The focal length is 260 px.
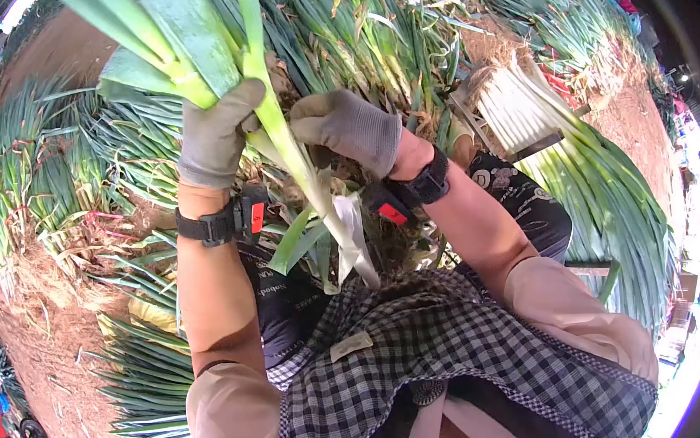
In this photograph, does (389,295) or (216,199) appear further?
(389,295)

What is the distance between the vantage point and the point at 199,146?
198mm

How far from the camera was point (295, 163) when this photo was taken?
0.838 ft

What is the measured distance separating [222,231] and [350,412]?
21.2cm

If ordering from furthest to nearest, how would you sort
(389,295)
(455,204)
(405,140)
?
(389,295)
(455,204)
(405,140)

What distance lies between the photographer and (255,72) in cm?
19.2

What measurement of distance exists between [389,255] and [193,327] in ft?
1.623

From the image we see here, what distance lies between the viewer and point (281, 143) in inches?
9.40

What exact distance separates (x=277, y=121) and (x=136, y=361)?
1.038 m

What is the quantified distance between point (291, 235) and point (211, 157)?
7.15 inches

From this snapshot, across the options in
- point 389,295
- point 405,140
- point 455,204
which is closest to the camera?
point 405,140

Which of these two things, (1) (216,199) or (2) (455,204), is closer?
(1) (216,199)

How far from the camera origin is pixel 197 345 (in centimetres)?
24.4

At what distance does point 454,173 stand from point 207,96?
25.1 centimetres

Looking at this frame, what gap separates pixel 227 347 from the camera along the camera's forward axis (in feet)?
0.872

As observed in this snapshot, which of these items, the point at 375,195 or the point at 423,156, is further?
the point at 375,195

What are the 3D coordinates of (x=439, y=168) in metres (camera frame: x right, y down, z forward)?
(0.091, -0.051, 0.253)

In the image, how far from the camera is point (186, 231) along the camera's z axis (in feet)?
0.769

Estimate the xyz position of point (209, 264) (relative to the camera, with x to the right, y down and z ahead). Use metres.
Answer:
(-0.147, 0.048, 0.245)

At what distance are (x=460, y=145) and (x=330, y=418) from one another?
2.622ft

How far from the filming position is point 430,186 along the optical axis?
260mm

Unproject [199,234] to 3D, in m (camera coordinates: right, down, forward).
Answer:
(-0.153, 0.016, 0.236)

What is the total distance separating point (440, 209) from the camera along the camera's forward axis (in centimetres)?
28.5
